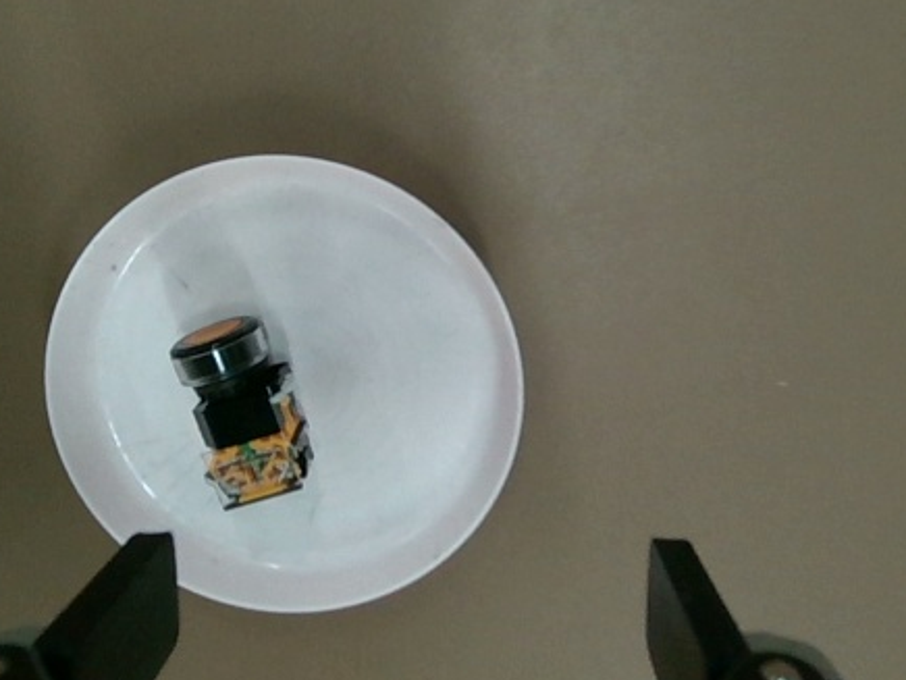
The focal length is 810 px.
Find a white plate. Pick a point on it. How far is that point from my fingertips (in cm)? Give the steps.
Where the fingertips would meet: at (419, 558), depth ≈ 16.4 cm
White plate: at (368, 292), depth ≈ 31.7 cm
Forward = object depth - fingertip depth = 31.7 - 16.4 = 15.3 cm
Right of the fingertips ≈ -3.0 cm
Down from the fingertips ≈ -4.9 cm
Total distance = sqrt(forward^2 + right^2 + down^2) = sqrt(15.3^2 + (-3.0)^2 + (-4.9)^2) = 16.3 cm
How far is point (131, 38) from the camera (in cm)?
30.4
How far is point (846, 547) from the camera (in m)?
0.34
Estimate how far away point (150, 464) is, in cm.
32.9
